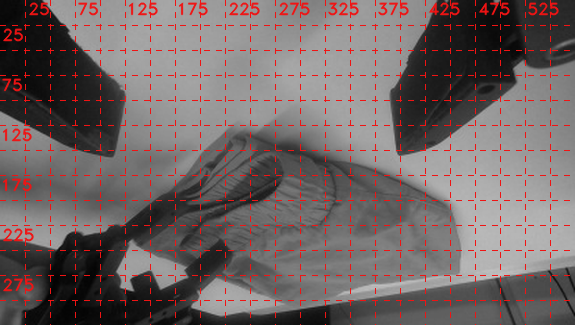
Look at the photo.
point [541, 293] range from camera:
110.6 centimeters
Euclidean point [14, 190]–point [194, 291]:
21.6 centimeters
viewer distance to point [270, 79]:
17.0 centimeters
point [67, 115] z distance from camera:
7.2 centimeters
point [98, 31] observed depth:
15.5 centimeters
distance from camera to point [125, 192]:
27.7 centimeters
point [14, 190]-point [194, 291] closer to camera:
point [194, 291]
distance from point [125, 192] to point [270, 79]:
19.5 centimeters
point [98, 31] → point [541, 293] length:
153.5 centimeters
